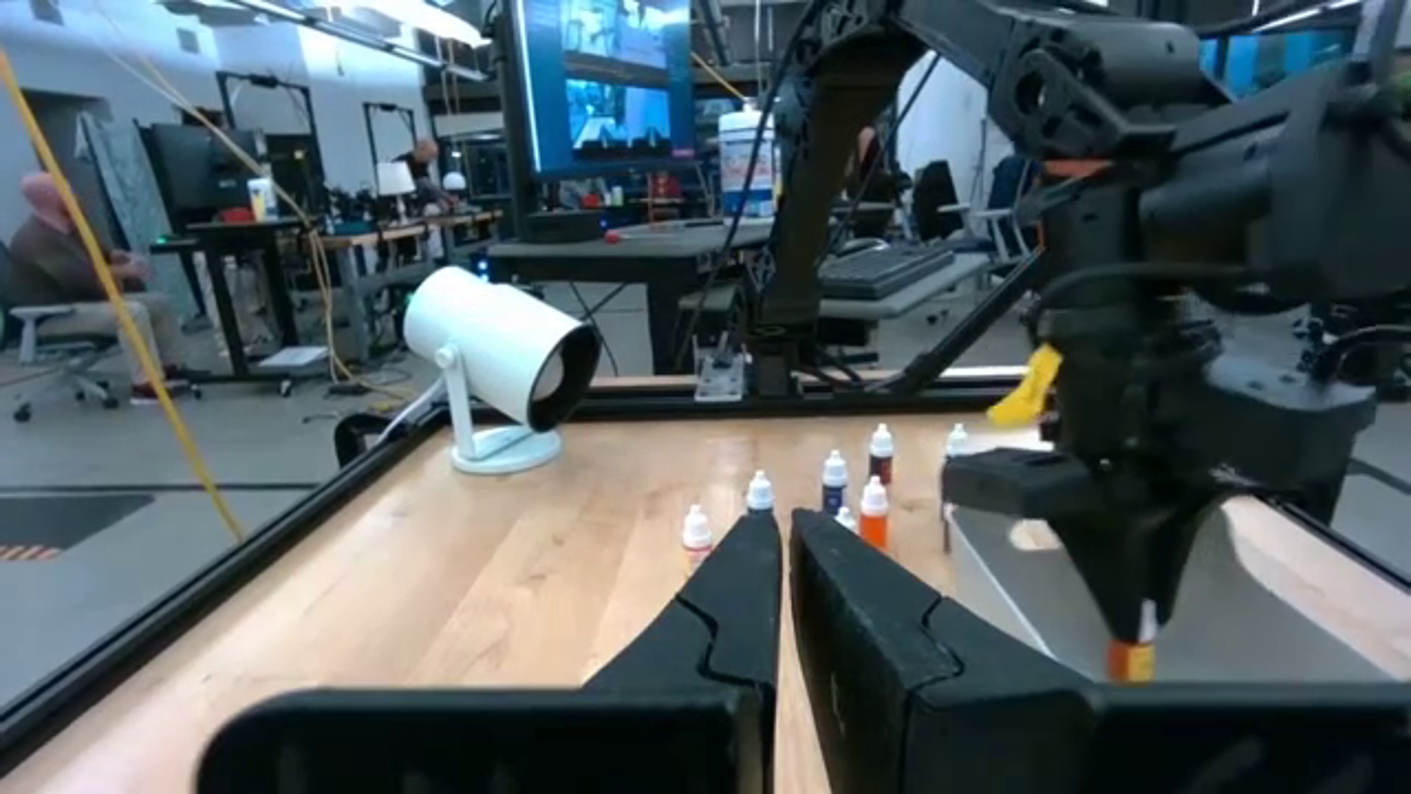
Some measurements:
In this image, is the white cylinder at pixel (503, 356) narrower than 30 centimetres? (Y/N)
Y
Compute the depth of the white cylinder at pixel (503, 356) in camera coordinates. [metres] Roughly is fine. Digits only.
0.59
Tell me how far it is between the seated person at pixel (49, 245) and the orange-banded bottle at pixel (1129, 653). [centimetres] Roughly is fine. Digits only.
432
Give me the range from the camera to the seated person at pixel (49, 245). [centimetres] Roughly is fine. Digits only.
316
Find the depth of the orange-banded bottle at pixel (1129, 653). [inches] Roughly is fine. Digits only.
12
